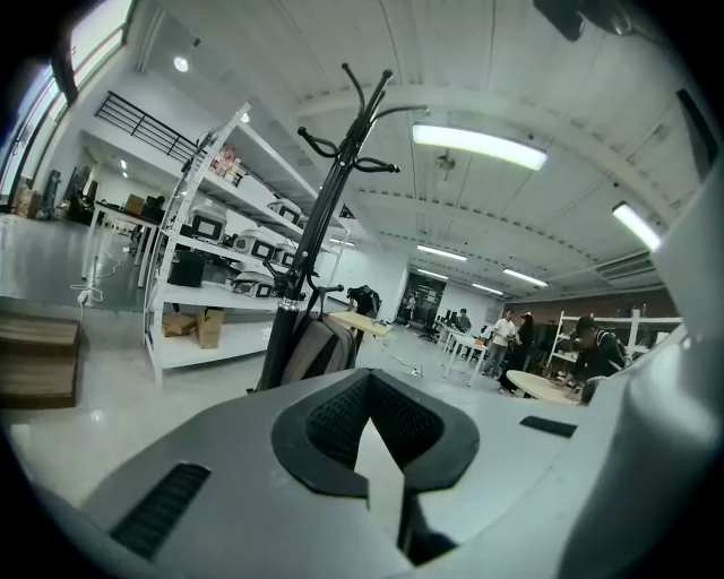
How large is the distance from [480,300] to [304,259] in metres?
6.096

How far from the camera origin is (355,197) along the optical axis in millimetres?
3246

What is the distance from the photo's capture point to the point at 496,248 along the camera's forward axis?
321.4 cm

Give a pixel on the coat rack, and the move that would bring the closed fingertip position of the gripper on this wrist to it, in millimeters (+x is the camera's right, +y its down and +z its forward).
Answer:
(328, 216), offset (-90, -216, 261)

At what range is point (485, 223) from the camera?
2.412m

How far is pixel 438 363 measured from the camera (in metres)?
3.348

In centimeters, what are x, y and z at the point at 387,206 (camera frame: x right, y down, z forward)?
(43.5, -153.2, 303.5)

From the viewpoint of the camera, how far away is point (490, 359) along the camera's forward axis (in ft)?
10.429

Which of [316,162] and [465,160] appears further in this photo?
[316,162]

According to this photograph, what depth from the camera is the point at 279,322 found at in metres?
0.346

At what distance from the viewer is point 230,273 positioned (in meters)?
4.511

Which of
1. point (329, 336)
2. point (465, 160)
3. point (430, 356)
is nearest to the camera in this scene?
point (329, 336)

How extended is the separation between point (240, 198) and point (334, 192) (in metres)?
1.133

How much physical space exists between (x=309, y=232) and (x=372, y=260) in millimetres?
5202

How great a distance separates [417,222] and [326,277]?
146.08 inches

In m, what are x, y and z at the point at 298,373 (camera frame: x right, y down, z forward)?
(-0.151, 0.198, 0.351)

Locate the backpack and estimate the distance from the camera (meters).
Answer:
[318, 348], 0.356 meters

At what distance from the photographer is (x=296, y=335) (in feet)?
1.264

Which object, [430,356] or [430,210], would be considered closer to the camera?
[430,210]
